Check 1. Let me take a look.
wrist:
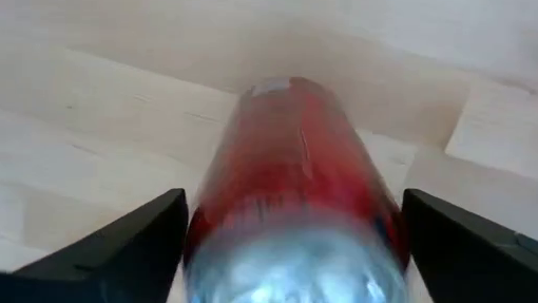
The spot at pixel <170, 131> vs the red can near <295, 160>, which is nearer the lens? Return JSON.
{"result": "red can near <295, 160>"}
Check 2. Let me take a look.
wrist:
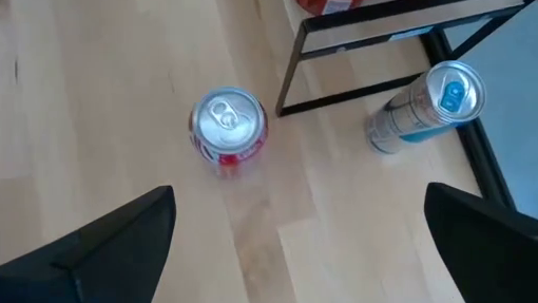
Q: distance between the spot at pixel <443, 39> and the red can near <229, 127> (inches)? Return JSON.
{"result_in": 12}
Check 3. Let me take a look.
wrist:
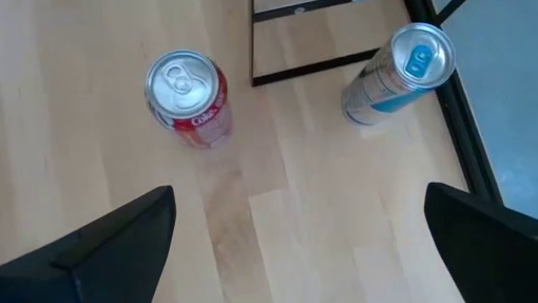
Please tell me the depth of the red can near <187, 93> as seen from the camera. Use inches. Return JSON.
{"result_in": 10}
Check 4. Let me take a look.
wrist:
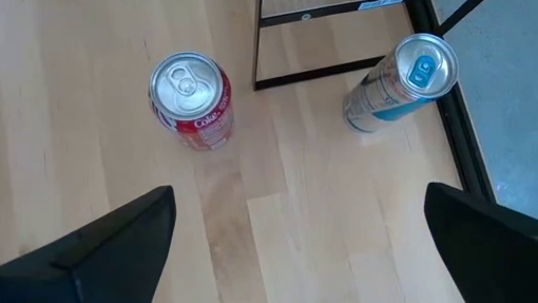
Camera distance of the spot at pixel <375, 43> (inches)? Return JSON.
{"result_in": 16}
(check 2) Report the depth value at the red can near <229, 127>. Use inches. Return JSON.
{"result_in": 10}
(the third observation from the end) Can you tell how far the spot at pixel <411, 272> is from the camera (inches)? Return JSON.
{"result_in": 15}
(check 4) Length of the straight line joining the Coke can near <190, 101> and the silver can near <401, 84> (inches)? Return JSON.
{"result_in": 6}
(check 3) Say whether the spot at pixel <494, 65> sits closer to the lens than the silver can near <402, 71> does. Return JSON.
{"result": false}
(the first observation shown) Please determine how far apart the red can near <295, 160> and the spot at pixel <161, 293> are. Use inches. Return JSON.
{"result_in": 2}
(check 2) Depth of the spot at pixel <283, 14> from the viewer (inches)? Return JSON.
{"result_in": 17}
